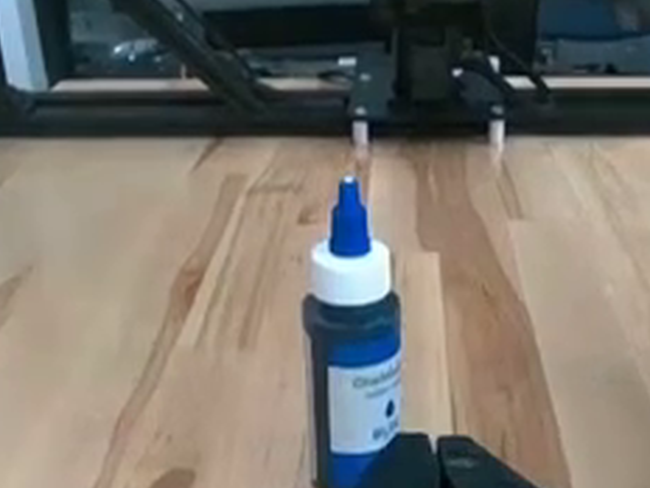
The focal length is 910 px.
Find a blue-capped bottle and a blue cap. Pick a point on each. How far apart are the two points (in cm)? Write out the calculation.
Blue-capped bottle: at (348, 307), depth ≈ 30.3 cm
Blue cap: at (348, 242), depth ≈ 30.2 cm
Difference across the image ≈ 2.1 cm
Depth difference = 30.3 − 30.2 = 0.1 cm
Straight-line distance = √(difference across the image² + depth difference²) = √(2.1² + 0.1²) = 2.1 cm
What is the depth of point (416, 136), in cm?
72.9
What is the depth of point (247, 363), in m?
0.430
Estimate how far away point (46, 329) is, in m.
0.465
